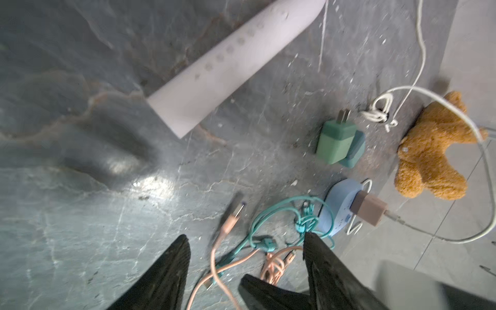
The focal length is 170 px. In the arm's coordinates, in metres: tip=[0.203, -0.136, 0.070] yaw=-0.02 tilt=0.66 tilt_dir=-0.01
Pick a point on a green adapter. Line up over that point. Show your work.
Green adapter: at (338, 131)
Spot straight below the gripper: (200, 187)
Error right in the picture ≈ 0.160 m
Error up in the picture ≈ 0.013 m
Picture right, in the arm's axes = (cos(yaw), sin(yaw)) = (cos(-0.02), sin(-0.02)) = (1.000, -0.020)
Picture up, in the arm's axes = (-sin(yaw), cos(yaw)) = (0.020, 1.000)
Move = error right · picture right + error up · picture up = 0.160 · (1.000, -0.020) + 0.013 · (0.020, 1.000) = (0.160, 0.010) m
Target = tip + move = (0.203, -0.136) + (0.160, 0.010) = (0.363, -0.126) m
Length of the move = √(0.160² + 0.010²) = 0.160 m
Lined up before the move (within 0.02 m)? 0.160 ≥ 0.02, so no
